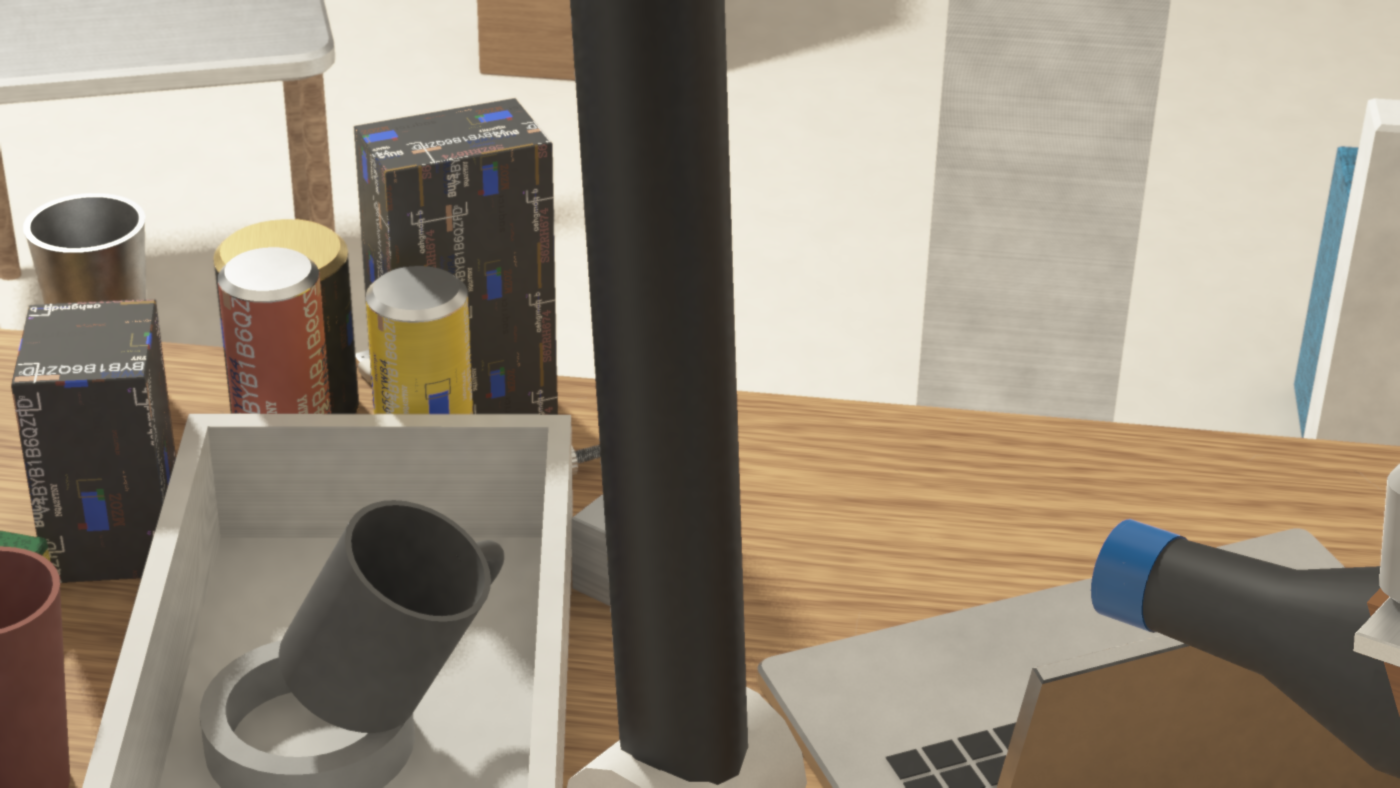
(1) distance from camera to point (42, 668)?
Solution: 105 cm
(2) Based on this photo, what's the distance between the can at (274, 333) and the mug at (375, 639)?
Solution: 25 cm
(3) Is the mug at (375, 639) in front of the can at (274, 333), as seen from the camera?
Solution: Yes
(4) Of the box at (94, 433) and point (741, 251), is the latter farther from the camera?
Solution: Yes
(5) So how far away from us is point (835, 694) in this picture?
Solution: 116 cm
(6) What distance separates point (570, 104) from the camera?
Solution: 349 cm
